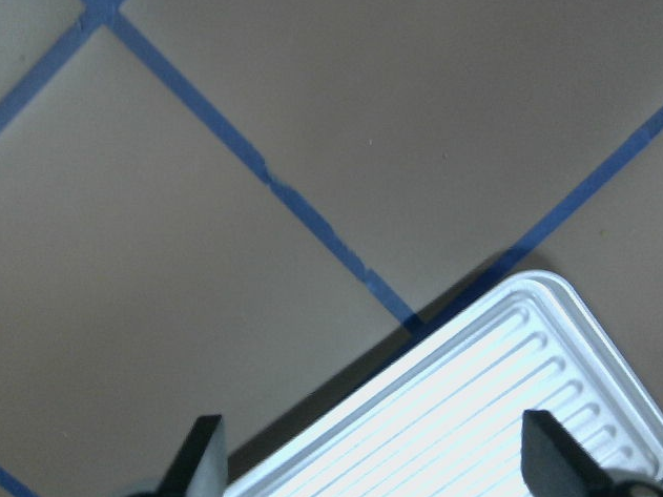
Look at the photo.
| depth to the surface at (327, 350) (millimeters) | 284 |
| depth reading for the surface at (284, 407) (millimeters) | 290 |
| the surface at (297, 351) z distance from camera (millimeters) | 283 |
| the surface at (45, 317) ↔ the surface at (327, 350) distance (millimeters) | 158 |
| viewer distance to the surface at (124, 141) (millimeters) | 252 |
